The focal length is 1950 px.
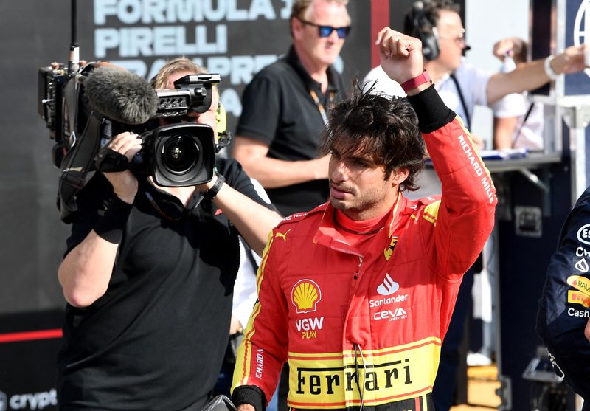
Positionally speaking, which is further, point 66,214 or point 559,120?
point 559,120

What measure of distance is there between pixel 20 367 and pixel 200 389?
11.4ft

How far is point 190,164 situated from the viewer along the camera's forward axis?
17.8ft

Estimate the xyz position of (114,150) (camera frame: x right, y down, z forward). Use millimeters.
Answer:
(-480, -147, 5185)

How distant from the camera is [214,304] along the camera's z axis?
5.83 meters

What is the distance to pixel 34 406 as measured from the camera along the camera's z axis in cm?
919

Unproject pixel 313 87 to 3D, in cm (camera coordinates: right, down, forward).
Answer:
(8, -55, 903)

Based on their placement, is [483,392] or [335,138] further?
[483,392]

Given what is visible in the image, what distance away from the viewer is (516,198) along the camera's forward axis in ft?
32.8

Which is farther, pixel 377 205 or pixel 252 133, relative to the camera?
pixel 252 133

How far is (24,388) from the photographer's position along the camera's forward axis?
30.0 feet

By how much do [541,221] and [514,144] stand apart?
44.4 inches

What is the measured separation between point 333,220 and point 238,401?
54 centimetres

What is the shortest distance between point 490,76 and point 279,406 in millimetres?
2595

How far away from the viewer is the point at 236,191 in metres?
5.76

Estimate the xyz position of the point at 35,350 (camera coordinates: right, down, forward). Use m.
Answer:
(-1.22, 0.68, 9.18)

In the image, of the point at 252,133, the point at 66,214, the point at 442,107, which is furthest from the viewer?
the point at 252,133

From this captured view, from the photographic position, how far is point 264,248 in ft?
18.2

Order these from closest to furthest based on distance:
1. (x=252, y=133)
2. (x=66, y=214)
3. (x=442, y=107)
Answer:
(x=442, y=107)
(x=66, y=214)
(x=252, y=133)

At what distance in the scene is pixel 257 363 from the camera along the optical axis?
16.3 ft

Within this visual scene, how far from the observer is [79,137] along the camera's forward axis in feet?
18.1

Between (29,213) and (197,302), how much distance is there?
3490 mm

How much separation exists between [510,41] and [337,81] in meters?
2.32
